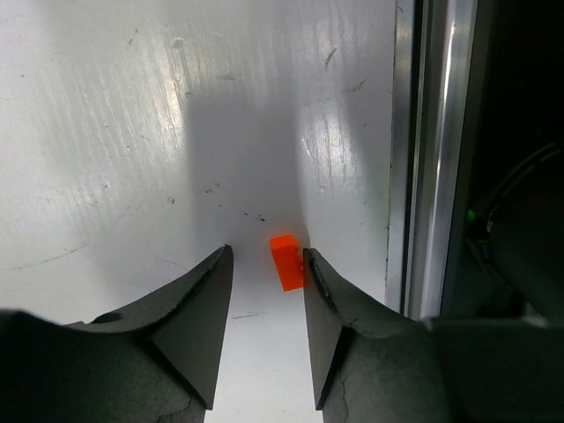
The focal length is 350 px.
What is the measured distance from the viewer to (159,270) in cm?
15.2

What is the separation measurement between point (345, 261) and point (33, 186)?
13.2 cm

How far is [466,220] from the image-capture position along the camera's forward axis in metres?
0.139

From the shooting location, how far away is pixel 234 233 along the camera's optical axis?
14.7cm

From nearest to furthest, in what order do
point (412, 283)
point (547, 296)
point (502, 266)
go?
point (547, 296)
point (502, 266)
point (412, 283)

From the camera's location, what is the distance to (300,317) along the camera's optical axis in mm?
77

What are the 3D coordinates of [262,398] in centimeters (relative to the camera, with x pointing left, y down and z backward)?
(1.1, 10.7, -19.8)

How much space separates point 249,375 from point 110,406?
0.539ft

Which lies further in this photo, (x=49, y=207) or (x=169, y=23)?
(x=49, y=207)

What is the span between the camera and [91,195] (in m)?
0.134

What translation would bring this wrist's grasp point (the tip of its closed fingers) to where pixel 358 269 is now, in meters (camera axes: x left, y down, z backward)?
(-0.042, 0.008, -0.012)

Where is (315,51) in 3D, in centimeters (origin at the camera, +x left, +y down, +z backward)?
(-1.2, -5.6, -11.8)

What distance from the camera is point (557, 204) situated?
0.330 feet

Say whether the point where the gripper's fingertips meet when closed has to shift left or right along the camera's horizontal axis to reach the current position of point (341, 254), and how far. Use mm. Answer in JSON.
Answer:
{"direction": "right", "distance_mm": 33}

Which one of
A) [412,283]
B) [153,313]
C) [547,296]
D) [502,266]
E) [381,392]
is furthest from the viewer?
[412,283]

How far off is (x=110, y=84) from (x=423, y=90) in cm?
11.2

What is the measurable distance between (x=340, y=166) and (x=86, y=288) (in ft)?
0.405

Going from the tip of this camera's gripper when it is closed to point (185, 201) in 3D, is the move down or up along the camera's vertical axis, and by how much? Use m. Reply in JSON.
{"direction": "up", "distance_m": 0.023}

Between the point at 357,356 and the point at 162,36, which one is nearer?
the point at 357,356

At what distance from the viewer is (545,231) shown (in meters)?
0.102

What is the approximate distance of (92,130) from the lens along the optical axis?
12.3cm

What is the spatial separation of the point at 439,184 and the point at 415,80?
0.141ft

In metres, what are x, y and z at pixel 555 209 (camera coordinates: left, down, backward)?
(-0.081, -0.001, -0.101)

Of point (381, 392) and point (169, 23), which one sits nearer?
point (381, 392)

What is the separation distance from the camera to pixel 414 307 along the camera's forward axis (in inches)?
6.82

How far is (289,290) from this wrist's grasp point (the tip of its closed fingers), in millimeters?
21

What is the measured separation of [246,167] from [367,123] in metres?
0.049
